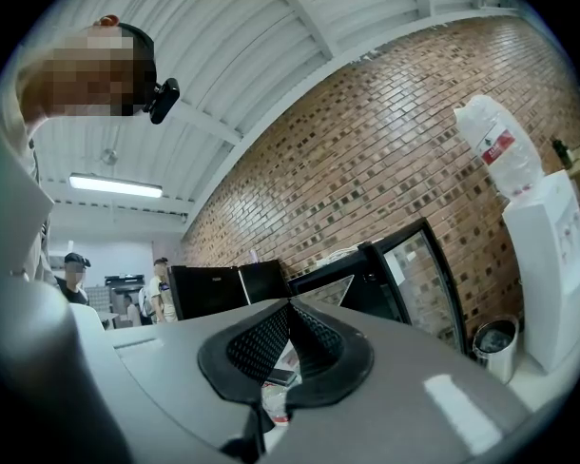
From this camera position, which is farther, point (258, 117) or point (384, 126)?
point (258, 117)

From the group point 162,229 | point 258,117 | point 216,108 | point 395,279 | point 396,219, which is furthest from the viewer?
point 162,229

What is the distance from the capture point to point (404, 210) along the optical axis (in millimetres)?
662

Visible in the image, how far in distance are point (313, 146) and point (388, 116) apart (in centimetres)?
58.0

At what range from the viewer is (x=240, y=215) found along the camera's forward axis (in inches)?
55.97

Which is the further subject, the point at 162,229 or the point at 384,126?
the point at 162,229

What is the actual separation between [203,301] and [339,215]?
0.851 meters

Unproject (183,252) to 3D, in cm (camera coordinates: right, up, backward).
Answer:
(-209.4, -41.5, -244.2)

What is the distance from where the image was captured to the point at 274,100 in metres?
1.347

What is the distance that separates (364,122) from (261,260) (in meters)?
1.332

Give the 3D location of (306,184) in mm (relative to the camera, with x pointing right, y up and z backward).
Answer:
(122, 343, -1009)

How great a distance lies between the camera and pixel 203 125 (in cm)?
118.6

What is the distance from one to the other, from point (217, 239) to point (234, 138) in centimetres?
127.6

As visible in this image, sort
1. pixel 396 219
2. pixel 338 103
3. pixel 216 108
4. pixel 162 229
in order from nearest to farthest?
pixel 396 219, pixel 338 103, pixel 216 108, pixel 162 229

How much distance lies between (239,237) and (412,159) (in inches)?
60.49

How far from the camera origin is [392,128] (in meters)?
0.675

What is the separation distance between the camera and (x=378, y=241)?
14.70 inches

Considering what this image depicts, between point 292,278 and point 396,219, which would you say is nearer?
point 396,219

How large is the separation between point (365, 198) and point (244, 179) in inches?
46.36

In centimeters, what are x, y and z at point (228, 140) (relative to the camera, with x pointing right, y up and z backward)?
(-75.5, 112.9, -149.8)

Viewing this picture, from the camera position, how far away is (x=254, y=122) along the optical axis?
60.91 inches

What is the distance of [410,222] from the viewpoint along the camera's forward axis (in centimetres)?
64.4

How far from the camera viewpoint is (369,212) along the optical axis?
0.771 metres
